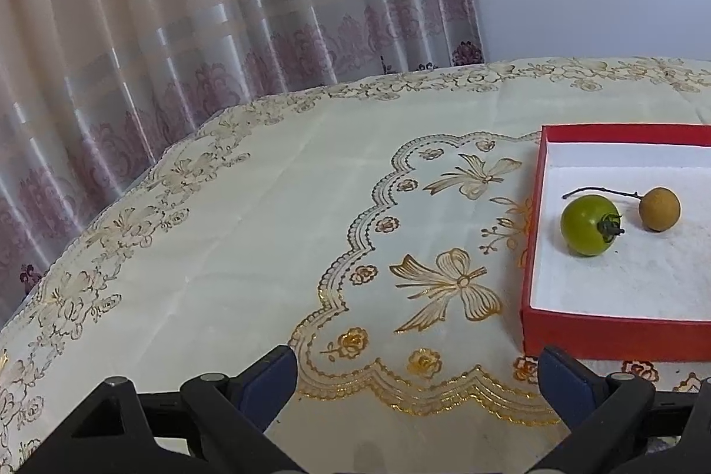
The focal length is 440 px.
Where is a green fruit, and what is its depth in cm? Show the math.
Position in the image: (590, 222)
Opposite edges: (578, 198), (604, 251)
Apparent span = sqrt((604 - 578)^2 + (251 - 198)^2) = 59 px
Real span ≈ 3.2 cm
Distance from the camera = focal length * real span / apparent span = 440 * 3.2 / 59 = 23.9 cm
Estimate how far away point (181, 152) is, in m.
0.56
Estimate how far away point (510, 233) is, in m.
0.28
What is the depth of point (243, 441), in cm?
7.0
